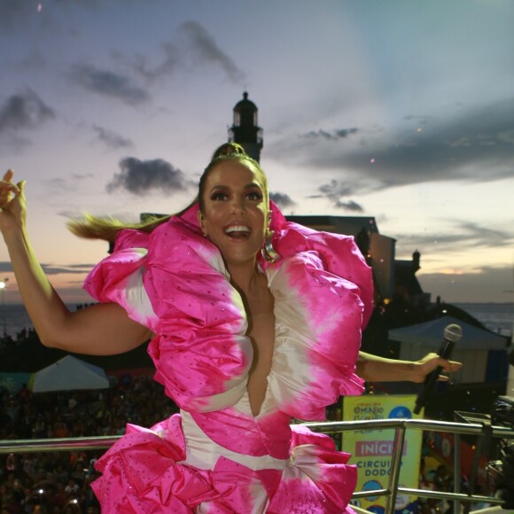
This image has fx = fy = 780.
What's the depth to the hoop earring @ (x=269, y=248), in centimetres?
167 cm.
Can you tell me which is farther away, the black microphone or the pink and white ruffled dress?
The black microphone.
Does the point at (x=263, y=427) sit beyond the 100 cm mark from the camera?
Yes.
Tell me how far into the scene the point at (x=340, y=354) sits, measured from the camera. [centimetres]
154 cm.
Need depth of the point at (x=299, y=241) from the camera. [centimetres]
171 cm.
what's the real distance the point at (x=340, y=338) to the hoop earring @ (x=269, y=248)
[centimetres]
26 cm.
